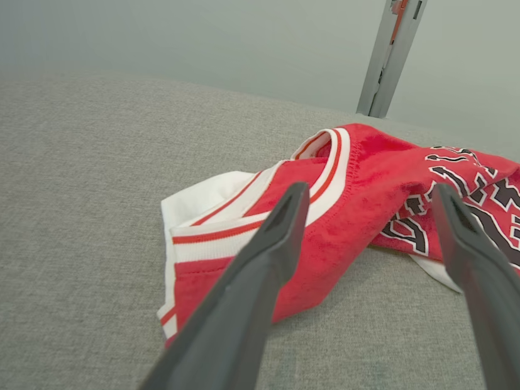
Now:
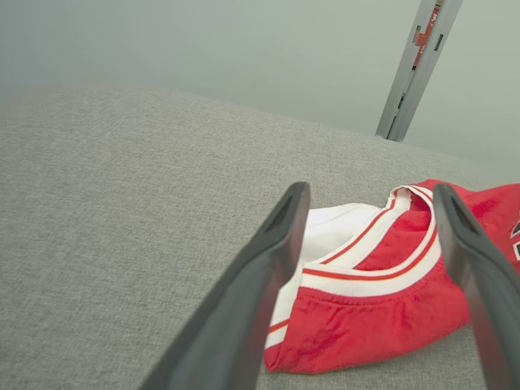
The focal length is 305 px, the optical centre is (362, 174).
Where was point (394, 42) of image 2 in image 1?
[370, 11]
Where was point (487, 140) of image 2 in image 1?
[471, 113]
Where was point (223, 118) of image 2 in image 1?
[180, 100]
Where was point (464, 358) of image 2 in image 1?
[455, 351]
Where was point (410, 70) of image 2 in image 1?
[388, 45]
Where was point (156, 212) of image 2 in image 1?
[96, 211]
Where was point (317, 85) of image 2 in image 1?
[290, 62]
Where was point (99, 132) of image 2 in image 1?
[32, 122]
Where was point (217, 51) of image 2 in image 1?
[178, 29]
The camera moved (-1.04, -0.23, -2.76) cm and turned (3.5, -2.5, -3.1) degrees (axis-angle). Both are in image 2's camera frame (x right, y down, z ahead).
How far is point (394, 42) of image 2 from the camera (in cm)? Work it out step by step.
Same point in image 1: (370, 11)
Lens distortion: small
Corrected for the turn = (370, 11) rotated by (-3.5, 2.5, 3.1) degrees = (391, 35)
Shift in y = 35 − 42 = -7 px, too small to triangulate
Estimated depth ≈ 64.3 cm
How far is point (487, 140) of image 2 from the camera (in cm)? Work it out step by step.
Same point in image 1: (471, 113)
Lens distortion: small
Corrected for the turn = (471, 113) rotated by (-3.5, 2.5, 3.1) degrees = (488, 138)
Shift in y = 138 − 140 = -2 px, too small to triangulate
Estimated depth ≈ 80.4 cm
